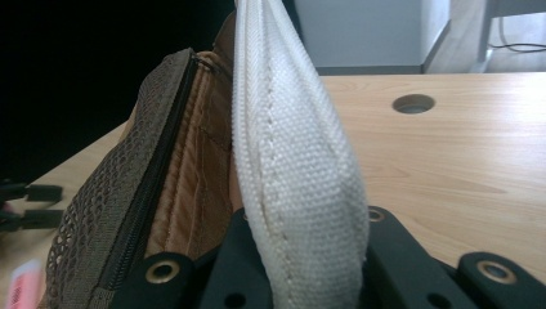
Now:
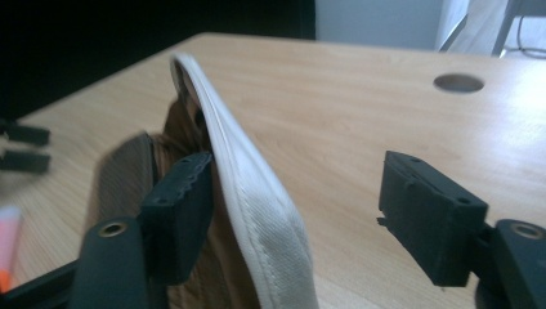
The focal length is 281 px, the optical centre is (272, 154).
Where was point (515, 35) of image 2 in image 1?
[498, 34]
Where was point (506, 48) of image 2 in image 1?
[492, 46]
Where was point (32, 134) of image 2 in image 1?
[46, 191]
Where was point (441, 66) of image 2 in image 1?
[399, 89]
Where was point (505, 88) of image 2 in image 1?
[453, 104]
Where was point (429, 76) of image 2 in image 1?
[389, 100]
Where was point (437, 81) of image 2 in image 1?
[395, 104]
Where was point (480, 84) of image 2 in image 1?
[432, 103]
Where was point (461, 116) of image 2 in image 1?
[413, 136]
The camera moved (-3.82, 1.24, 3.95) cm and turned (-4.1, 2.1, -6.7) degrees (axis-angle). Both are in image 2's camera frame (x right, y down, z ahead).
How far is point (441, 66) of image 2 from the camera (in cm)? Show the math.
In image 1: (399, 89)
Lens distortion: small
Corrected for the turn = (399, 89) rotated by (4.1, -2.1, 6.7) degrees = (397, 84)
Shift in x = 397 − 441 = -44 px
Pixels from centre = 397 − 272 = 125 px
Depth = (focal length × move right − pixels from centre × move ahead) / shift = (281 × (-3.82) − 125 × 3.95) / (-44) = (-1073.42 − 493.75) / (-44) = -1567.17 / (-44) = 35.6 cm
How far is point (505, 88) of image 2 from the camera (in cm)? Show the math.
In image 1: (453, 104)
Lens distortion: small
Corrected for the turn = (453, 104) rotated by (4.1, -2.1, 6.7) degrees = (447, 105)
Shift in x = 447 − 505 = -58 px
Pixels from centre = 447 − 272 = 175 px
Depth = (focal length × move right − pixels from centre × move ahead) / shift = (281 × (-3.82) − 175 × 3.95) / (-58) = (-1073.42 − 691.25) / (-58) = -1764.67 / (-58) = 30.4 cm
